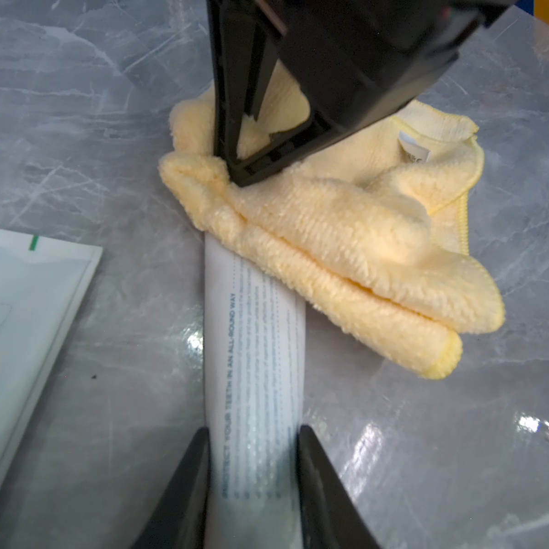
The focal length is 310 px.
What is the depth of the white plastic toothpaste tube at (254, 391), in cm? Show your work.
Real size ≈ 3.1 cm
Edge pixels: (205, 391), (302, 391)
Size in the image = 302 − 205 = 97 px
Depth = focal length × real size / size in the image = 310 × 3.1 / 97 = 9.9 cm
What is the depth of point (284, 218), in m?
0.109
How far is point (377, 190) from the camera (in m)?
0.124
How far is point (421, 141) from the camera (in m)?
0.155
